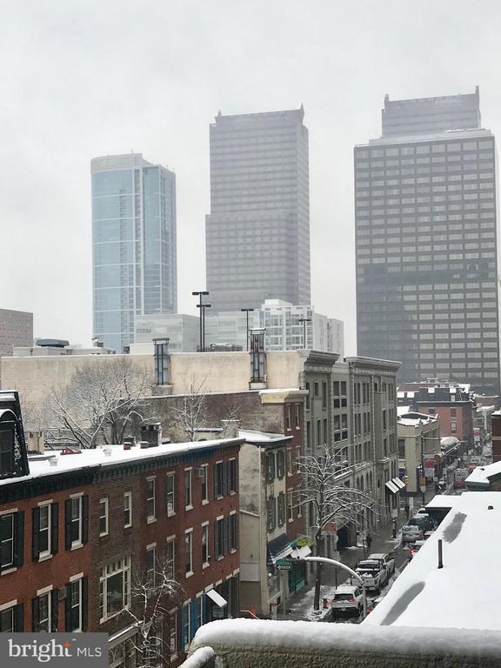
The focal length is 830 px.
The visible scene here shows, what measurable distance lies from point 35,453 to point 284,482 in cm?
2485

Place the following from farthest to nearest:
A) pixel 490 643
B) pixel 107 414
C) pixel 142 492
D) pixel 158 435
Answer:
pixel 107 414, pixel 158 435, pixel 142 492, pixel 490 643

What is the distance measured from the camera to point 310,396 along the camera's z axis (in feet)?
237

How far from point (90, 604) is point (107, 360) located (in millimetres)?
46420

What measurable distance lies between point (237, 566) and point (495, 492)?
57.6 ft

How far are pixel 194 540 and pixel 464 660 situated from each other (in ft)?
123

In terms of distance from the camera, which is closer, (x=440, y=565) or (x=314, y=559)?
(x=440, y=565)

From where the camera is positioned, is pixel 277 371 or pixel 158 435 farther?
pixel 277 371

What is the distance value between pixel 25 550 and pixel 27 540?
329 mm

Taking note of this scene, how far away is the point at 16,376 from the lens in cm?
7781

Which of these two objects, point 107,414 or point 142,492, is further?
point 107,414

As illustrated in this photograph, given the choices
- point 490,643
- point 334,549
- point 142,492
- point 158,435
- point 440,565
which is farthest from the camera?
point 334,549

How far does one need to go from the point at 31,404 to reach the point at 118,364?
8832 mm

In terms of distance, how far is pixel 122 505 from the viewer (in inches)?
1400

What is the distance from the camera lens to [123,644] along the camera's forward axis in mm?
34344

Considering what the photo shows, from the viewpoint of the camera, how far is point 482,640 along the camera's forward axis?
6.61 m

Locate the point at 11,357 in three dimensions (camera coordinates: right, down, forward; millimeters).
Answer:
(-22906, 2295, 79438)

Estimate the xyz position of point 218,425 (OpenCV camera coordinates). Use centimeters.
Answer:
(-247, 713, 6438)

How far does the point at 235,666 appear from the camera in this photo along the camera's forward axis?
7078mm

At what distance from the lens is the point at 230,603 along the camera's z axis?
48.5m

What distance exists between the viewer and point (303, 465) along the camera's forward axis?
6594 cm

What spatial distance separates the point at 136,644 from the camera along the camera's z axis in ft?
115

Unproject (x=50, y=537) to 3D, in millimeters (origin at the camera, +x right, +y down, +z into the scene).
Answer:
(-7319, 7479, 30359)
